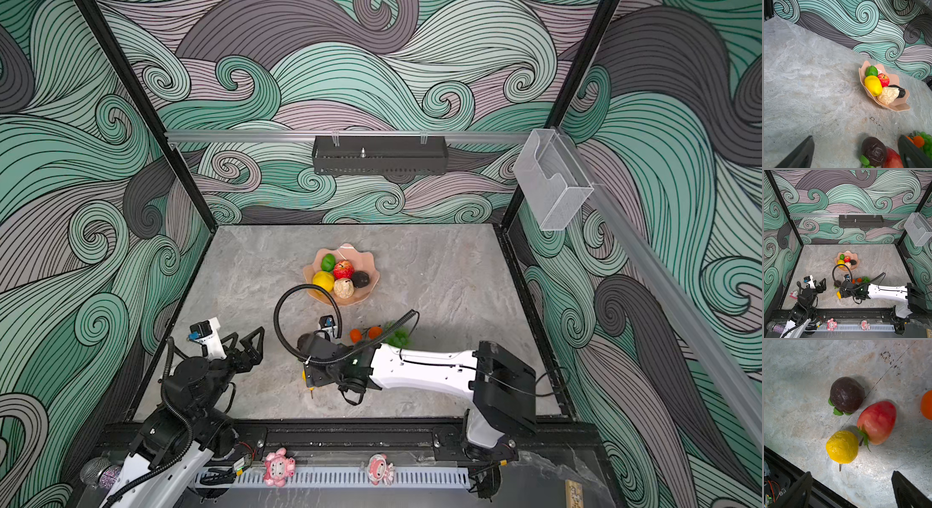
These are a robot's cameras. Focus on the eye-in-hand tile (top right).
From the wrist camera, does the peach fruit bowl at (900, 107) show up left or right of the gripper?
right
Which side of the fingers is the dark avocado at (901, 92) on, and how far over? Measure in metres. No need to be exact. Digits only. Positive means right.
0.19
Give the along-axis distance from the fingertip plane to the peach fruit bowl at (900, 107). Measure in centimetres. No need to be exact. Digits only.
24
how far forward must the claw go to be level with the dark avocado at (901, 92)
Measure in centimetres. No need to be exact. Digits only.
28
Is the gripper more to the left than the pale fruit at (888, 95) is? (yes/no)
yes
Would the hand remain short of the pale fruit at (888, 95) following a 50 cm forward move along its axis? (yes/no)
no
